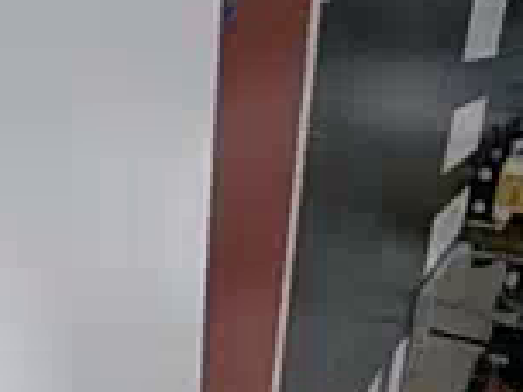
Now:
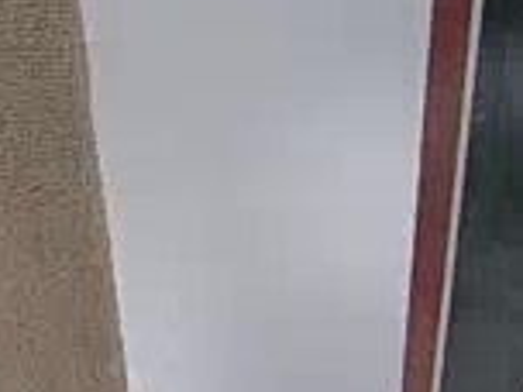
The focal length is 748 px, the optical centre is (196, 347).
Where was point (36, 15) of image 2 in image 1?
out of view
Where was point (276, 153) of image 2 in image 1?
[60, 177]
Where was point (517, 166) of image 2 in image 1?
[352, 179]
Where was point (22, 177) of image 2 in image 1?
out of view
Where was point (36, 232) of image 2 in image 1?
out of view
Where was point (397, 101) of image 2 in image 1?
[183, 131]
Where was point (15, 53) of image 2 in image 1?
out of view
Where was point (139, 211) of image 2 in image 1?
out of view
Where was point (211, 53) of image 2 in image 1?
out of view
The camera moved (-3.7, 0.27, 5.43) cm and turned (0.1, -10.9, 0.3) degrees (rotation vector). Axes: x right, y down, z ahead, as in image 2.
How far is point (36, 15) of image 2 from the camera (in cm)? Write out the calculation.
Match in image 1: out of view, so can't triangulate
Depth ~ 22.6 cm
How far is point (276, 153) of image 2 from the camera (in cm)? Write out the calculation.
Match in image 1: (60, 177)
Lens distortion: small
With the camera's turn undone = (60, 177) rotated by (-0.1, 10.9, -0.3) degrees = (203, 181)
Disparity in x = 203 - 276 = -73 px
Pixels from centre = 203 - 196 = 7 px
Depth = (focal length * move right - pixels from centre * move ahead) / disparity = (748 * (-3.7) - 7 * 5.43) / (-73) = (-2767.6 - 38.01) / (-73) = -2805.61 / (-73) = 38.4 cm
